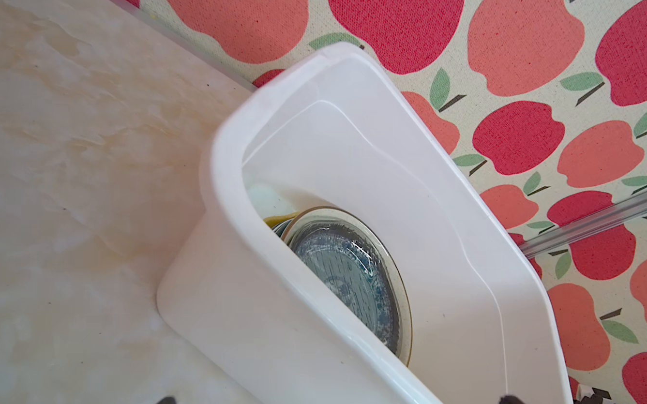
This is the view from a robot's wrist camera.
- Depth to point [308, 161], please. Report lengths in centimeters.
- 35.4 centimetres
- Depth to point [24, 331], please. Report lengths in centimeters.
- 20.8 centimetres
- Depth to point [235, 21], please. Report lengths in centimeters.
- 43.4 centimetres
